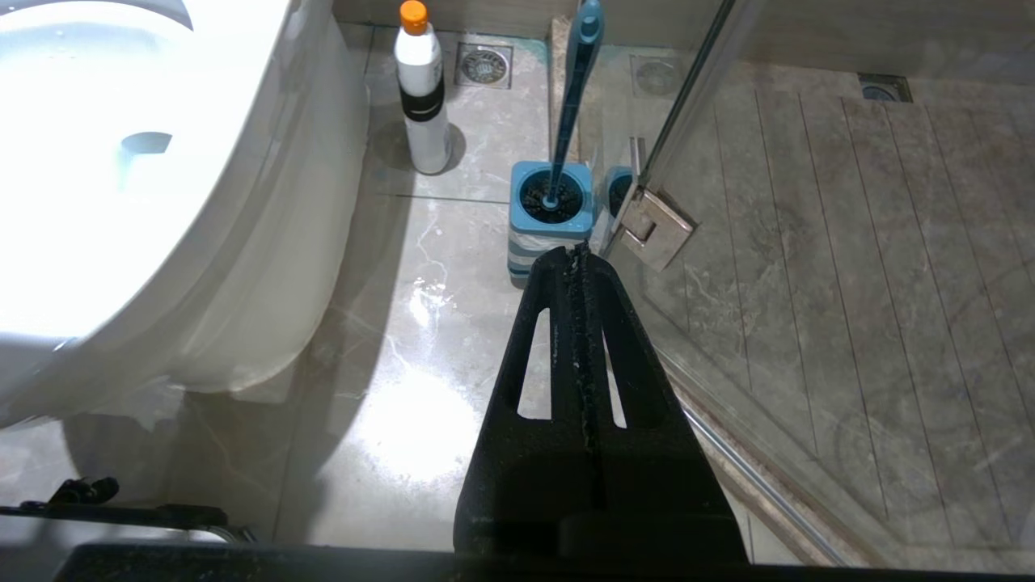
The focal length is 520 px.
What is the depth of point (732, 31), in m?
0.308
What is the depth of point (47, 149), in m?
0.522
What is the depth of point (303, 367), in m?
0.712
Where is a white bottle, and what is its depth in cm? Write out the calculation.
Location: (421, 89)
Edge pixels: (399, 89), (444, 83)
Apparent size = sqrt((444 - 399)^2 + (89 - 83)^2) = 45 px
Physical size: about 5.9 cm
Depth = focal length * physical size / apparent size = 520 * 5.9 / 45 = 68.2 cm
